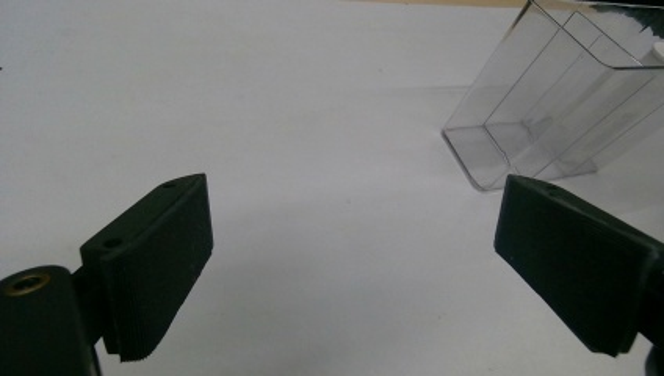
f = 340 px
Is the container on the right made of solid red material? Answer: No, it's clear and see-through
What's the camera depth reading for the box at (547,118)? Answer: About 184 millimeters from the camera.
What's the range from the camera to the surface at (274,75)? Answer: 253 millimeters, roughly.
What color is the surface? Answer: White or light grey
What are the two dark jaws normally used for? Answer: Gripping and picking up objects
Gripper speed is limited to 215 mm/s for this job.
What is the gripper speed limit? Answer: The gripper speed limit is 215 mm/s.
